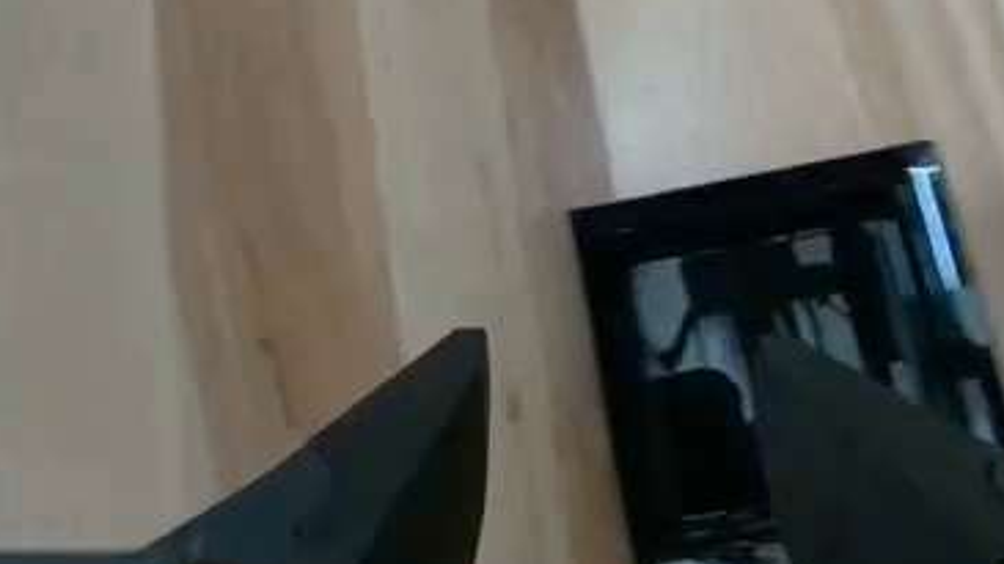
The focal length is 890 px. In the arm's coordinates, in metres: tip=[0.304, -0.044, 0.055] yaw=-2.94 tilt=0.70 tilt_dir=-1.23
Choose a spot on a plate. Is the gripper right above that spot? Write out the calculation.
Plate: pixel (700, 394)
Where the gripper would land: (648, 422)
Offset right in the picture ≈ 0.008 m
Offset up in the picture ≈ 0.004 m
Picture right, in the arm's axes = (cos(yaw), sin(yaw)) = (cos(-2.94), sin(-2.94)) = (-0.980, -0.200)
Picture up, in the arm's axes = (-sin(yaw), cos(yaw)) = (0.200, -0.980)
Move = offset right · picture right + offset up · picture up = 0.008 · (-0.980, -0.200) + 0.004 · (0.200, -0.980) = (-0.007, -0.006) m
New position = tip + move = (0.304, -0.044) + (-0.007, -0.006) = (0.297, -0.050) m
Length of the move = √((-0.007)² + (-0.006)²) = 0.009 m
Lined up (within 0.02 m)? 0.009 < 0.02, so yes
